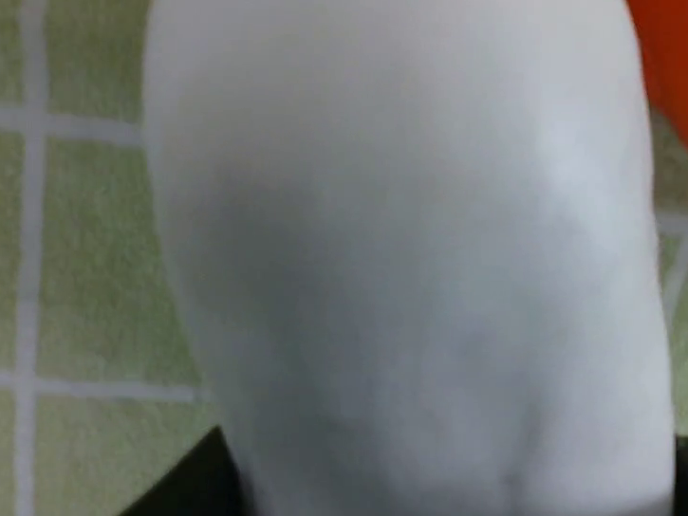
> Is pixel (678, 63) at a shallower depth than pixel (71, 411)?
Yes
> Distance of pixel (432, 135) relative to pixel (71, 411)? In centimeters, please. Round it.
Around 9 centimeters
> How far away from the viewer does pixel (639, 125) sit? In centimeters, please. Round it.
Around 8 centimeters
